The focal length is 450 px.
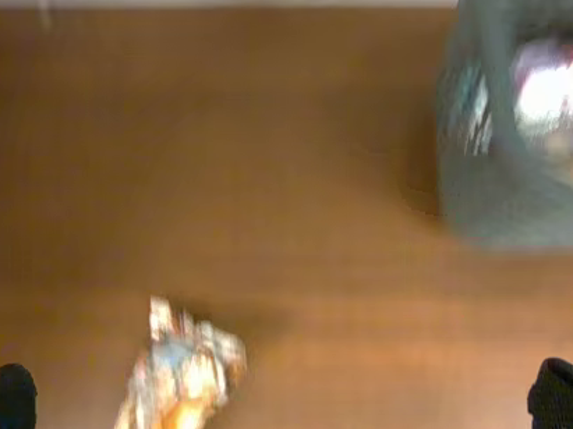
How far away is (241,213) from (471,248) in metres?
0.276

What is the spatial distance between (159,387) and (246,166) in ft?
0.893

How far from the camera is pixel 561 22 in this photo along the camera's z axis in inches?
19.18

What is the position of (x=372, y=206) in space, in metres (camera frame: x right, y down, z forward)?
(0.105, -0.009, 0.545)

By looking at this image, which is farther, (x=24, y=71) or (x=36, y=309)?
(x=24, y=71)

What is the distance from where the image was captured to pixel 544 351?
485 millimetres

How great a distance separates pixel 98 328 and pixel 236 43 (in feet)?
1.324

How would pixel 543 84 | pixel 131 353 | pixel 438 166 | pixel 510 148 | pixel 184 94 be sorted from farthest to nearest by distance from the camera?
1. pixel 184 94
2. pixel 438 166
3. pixel 131 353
4. pixel 543 84
5. pixel 510 148

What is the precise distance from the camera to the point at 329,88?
0.596m

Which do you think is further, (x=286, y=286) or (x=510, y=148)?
(x=286, y=286)

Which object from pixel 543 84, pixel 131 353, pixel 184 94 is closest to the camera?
pixel 543 84

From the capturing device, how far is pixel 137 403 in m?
0.479

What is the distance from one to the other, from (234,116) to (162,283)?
22.9 centimetres

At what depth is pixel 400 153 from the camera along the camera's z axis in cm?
56.4

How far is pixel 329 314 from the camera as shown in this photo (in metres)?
0.510

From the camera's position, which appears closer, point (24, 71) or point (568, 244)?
point (568, 244)

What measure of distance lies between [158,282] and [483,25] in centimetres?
41.7

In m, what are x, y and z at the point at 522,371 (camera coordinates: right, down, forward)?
(0.260, 0.173, 0.481)

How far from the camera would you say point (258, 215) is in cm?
54.9

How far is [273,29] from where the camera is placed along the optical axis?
62.7cm

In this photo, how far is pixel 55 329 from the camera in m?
0.520

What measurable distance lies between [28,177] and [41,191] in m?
0.027

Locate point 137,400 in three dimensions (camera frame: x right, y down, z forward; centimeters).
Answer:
(-15.9, 19.9, 48.1)
